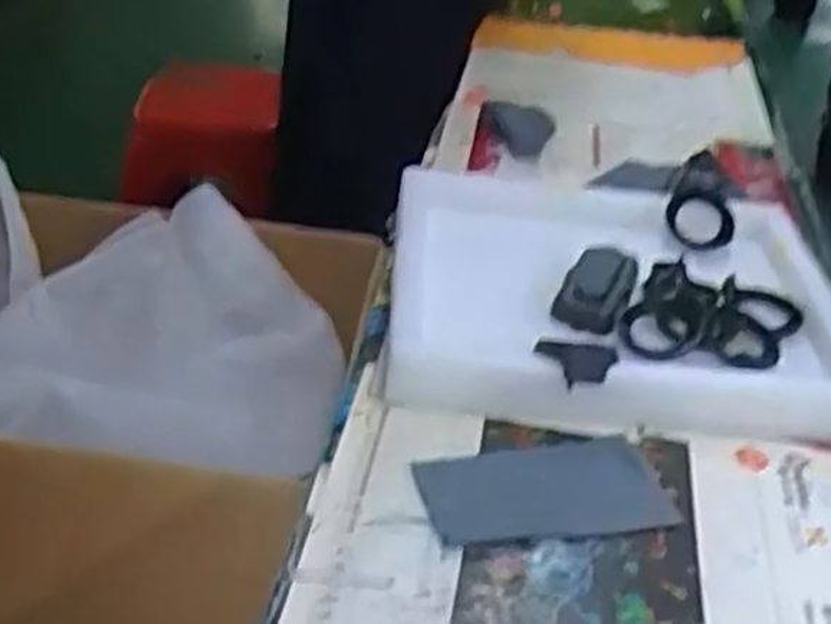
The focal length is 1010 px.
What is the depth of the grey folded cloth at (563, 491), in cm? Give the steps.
Edge pixels: (425, 509), (657, 479)
True size ≈ 15.6 cm
Size in pixels = √((657 - 425)² + (509 - 479)²) = 234 px
Depth = focal length · true size / size in pixels = 1010 · 15.6 / 234 = 67.3 cm
